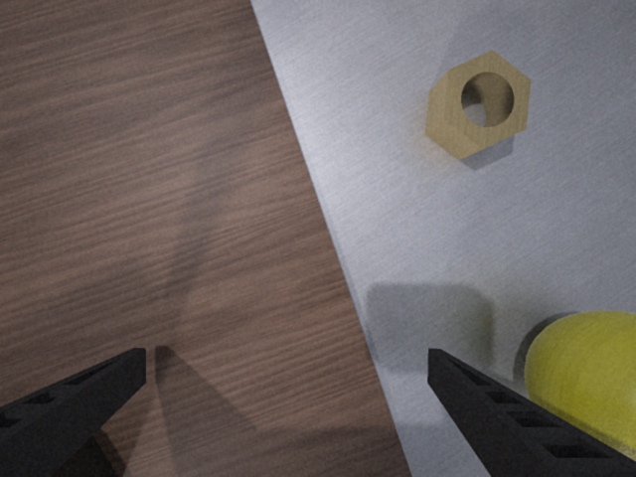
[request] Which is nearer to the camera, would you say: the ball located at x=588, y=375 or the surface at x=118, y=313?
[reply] ball located at x=588, y=375
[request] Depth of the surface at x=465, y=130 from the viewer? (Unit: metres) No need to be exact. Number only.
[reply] 0.11
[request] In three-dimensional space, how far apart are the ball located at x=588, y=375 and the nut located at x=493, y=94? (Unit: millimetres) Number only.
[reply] 105
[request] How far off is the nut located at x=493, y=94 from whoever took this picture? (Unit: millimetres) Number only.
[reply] 119
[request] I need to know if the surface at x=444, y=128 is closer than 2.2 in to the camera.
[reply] no
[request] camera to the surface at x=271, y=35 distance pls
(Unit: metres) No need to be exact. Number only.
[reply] 0.12
